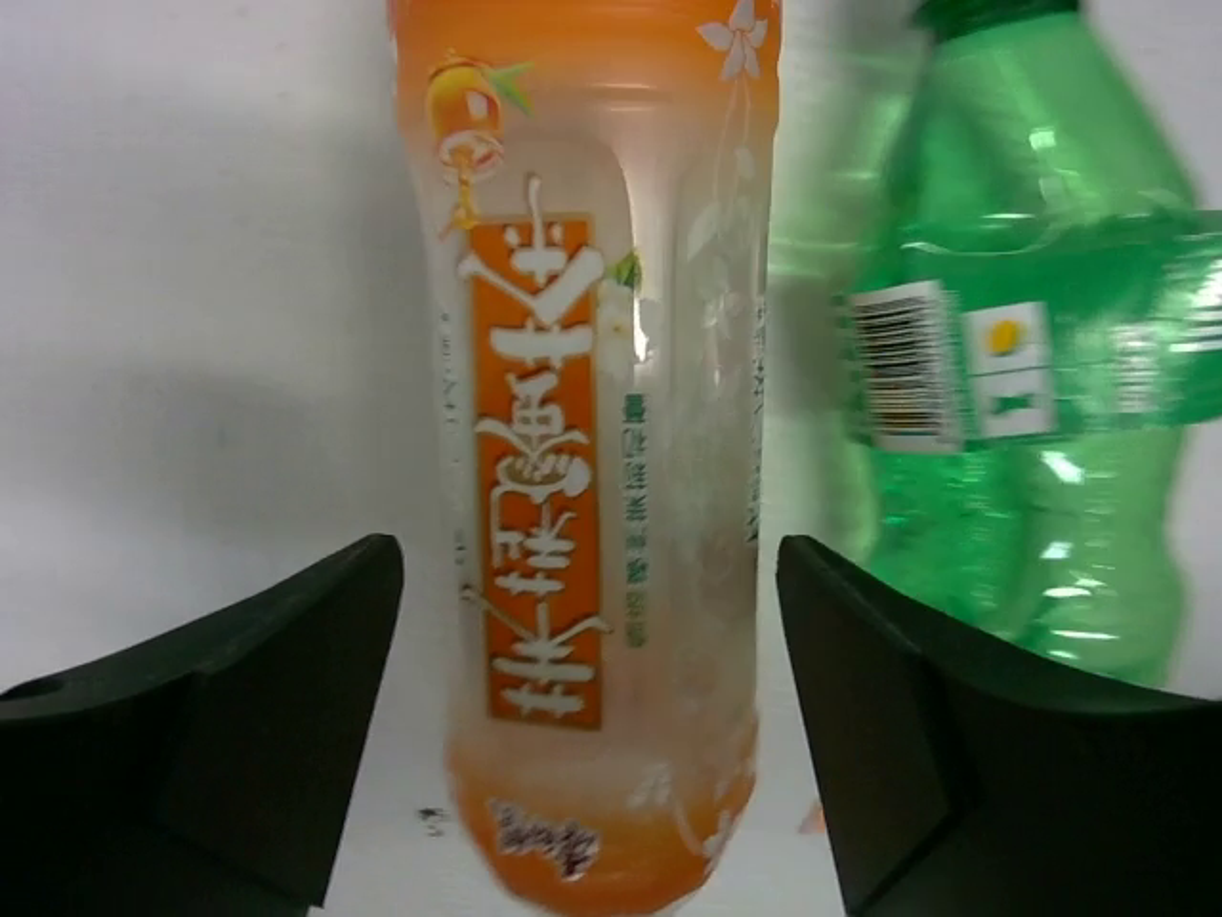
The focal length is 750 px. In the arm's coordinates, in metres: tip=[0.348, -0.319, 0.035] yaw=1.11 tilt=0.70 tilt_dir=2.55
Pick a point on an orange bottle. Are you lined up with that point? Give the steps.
Orange bottle: pixel (602, 480)
Where the gripper would land, going straight down: (587, 550)
Gap right in the image ≈ 0.001 m
Gap up in the image ≈ 0.021 m
Image right, in the arm's axes = (cos(yaw), sin(yaw)) = (cos(1.11), sin(1.11)) = (0.445, 0.896)
Image up, in the arm's axes = (-sin(yaw), cos(yaw)) = (-0.896, 0.445)
Move = gap right × image right + gap up × image up = 0.001 × (0.445, 0.896) + 0.021 × (-0.896, 0.445) = (-0.018, 0.010) m
Target = tip + move = (0.348, -0.319) + (-0.018, 0.010) = (0.330, -0.309) m
Distance to move = √((-0.018)² + 0.010²) = 0.021 m
Lined up (within 0.02 m)? 0.021 ≥ 0.02, so no
